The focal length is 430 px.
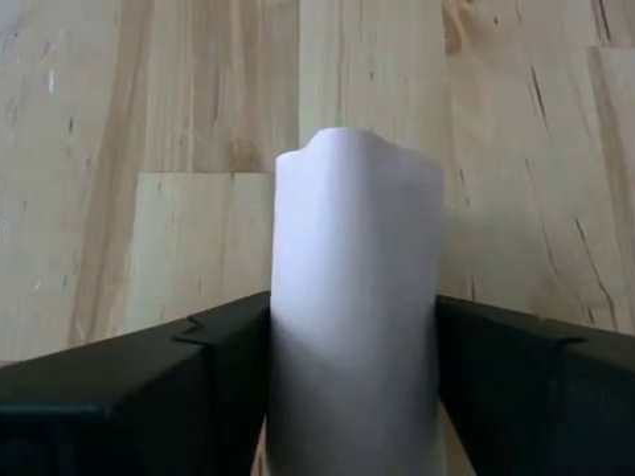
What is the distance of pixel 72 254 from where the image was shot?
104 millimetres

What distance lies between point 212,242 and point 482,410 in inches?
2.73

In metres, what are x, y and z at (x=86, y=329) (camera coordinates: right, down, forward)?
(-0.055, 0.022, 0.101)

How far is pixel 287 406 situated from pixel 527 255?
0.233 feet

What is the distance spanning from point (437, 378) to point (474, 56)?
8.7cm

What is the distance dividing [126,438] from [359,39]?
11.2cm

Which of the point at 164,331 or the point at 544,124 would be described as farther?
the point at 544,124

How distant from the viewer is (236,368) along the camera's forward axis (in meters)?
0.06

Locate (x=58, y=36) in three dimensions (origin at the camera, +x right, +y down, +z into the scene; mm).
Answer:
(-69, -54, 114)

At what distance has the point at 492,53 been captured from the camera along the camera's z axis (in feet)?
0.39

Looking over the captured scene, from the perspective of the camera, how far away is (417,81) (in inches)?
4.57

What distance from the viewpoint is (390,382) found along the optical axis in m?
0.08

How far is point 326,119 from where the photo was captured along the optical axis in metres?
0.11

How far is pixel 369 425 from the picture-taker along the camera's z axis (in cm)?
7.6

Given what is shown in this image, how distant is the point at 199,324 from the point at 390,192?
0.143 feet

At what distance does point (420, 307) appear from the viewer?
0.277 feet

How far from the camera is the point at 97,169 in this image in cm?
10.8

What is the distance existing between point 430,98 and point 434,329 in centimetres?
6.3

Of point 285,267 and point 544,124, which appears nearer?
point 285,267

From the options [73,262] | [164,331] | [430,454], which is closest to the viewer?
[164,331]

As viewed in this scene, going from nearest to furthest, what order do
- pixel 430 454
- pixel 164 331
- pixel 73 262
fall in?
1. pixel 164 331
2. pixel 430 454
3. pixel 73 262

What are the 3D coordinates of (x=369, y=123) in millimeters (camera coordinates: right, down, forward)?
(14, -30, 113)

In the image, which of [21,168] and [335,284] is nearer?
[335,284]
